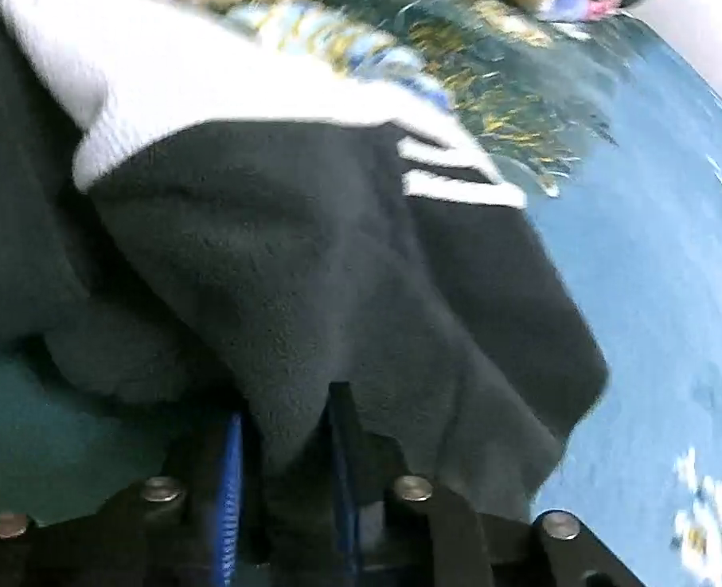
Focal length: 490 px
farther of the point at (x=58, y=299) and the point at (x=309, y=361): the point at (x=58, y=299)
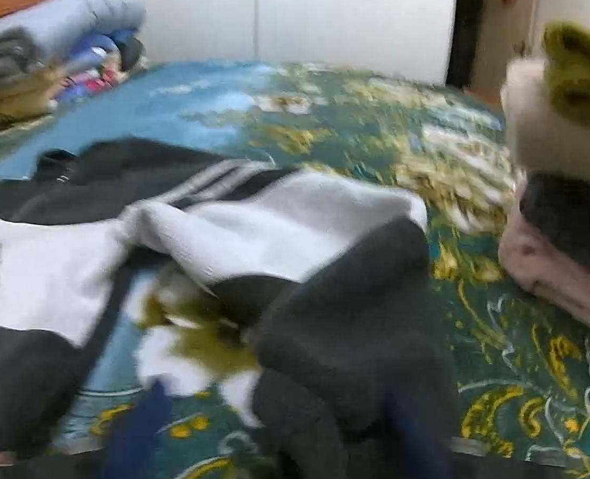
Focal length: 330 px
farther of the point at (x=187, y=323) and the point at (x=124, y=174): the point at (x=124, y=174)
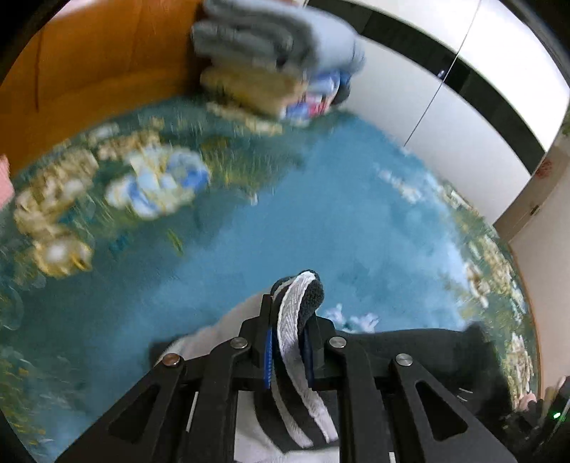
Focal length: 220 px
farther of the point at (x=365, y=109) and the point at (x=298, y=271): the point at (x=365, y=109)
